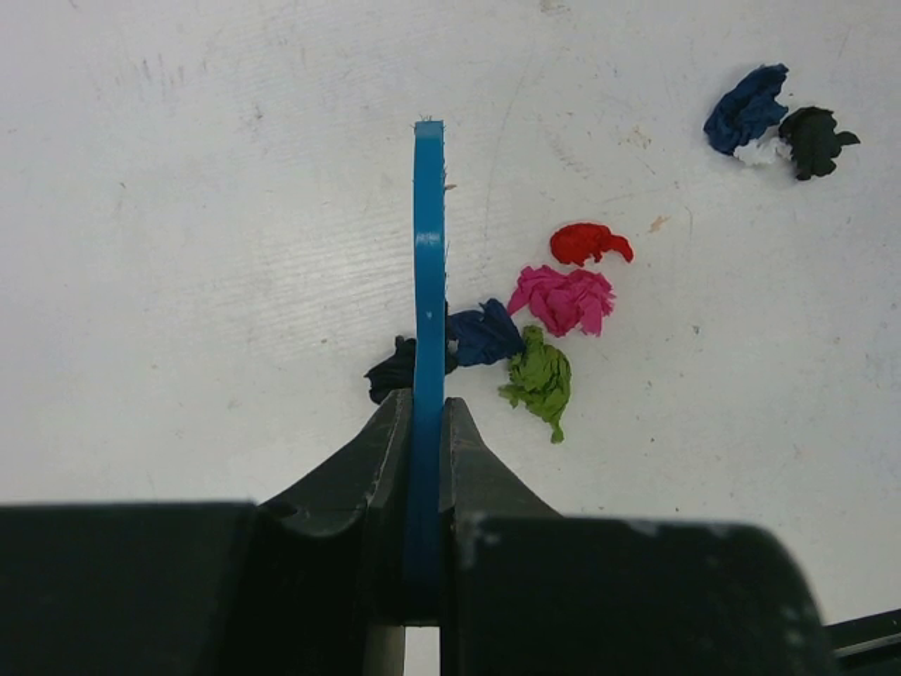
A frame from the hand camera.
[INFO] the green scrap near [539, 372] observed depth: 0.339 metres.
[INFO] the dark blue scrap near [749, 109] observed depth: 0.326 metres.
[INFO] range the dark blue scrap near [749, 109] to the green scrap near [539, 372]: 0.201 metres.
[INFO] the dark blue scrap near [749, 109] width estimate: 0.030 metres.
